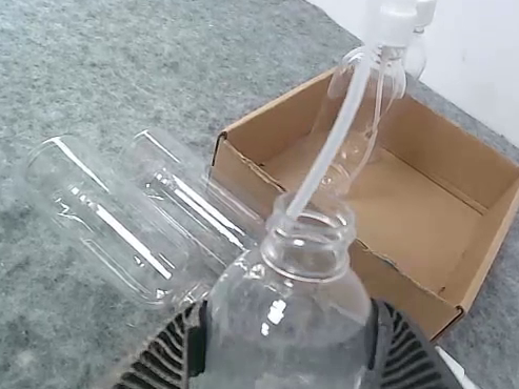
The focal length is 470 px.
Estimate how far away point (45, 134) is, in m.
0.287
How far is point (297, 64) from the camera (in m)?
0.426
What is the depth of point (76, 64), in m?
0.335
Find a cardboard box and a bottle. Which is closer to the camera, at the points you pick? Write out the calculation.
Cardboard box: pixel (435, 205), depth ≈ 35.4 cm
Bottle: pixel (290, 305), depth ≈ 11.6 cm
Comparison: 11.6 < 35.4
Closer to the camera: bottle
